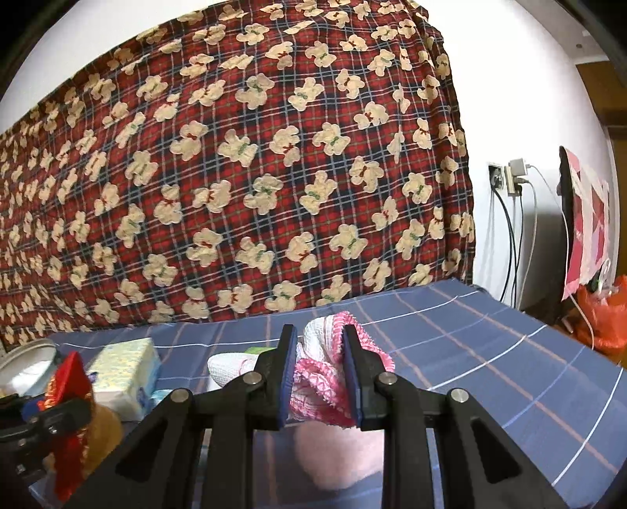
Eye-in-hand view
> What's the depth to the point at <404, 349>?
308 millimetres.
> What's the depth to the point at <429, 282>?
538 millimetres.
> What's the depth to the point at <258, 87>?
353 millimetres.
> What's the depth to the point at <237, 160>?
394 millimetres.
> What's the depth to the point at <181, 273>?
422 millimetres.
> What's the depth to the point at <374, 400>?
70 millimetres.
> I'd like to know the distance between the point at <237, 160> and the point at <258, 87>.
156 millimetres.
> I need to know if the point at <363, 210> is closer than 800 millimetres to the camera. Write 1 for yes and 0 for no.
1
